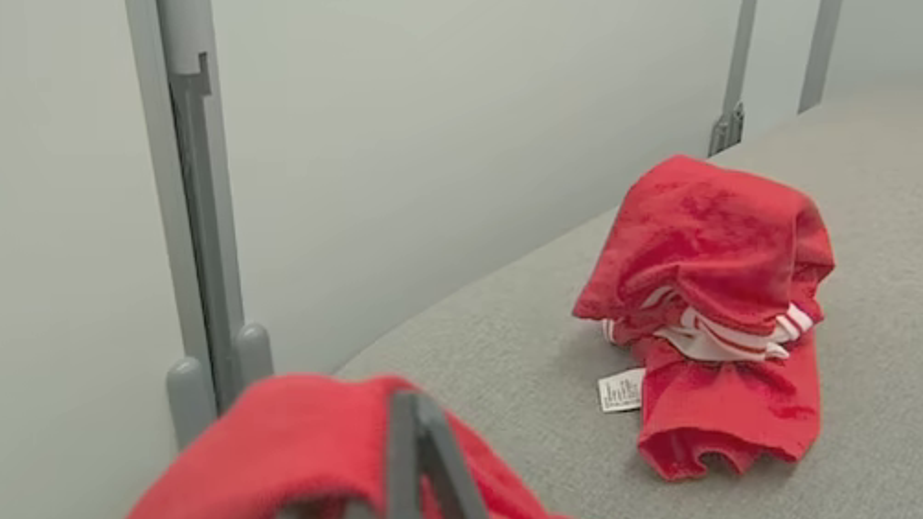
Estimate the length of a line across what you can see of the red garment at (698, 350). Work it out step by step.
Actual size ≈ 16.9 cm
Endpoints: (687, 477), (714, 167)
Apparent size = √((714 − 687)² + (477 − 167)²) = 311 px
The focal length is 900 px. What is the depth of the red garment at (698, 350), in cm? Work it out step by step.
Distance = focal length × actual size ÷ apparent size = 900 × 16.9 ÷ 311 = 48.9 cm
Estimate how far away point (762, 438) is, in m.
0.45
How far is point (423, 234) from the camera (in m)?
1.02
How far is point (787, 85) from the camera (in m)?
1.47
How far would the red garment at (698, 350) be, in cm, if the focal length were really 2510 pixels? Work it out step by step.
Distance = focal length × actual size ÷ apparent size = 2510 × 16.9 ÷ 311 = 136.4 cm
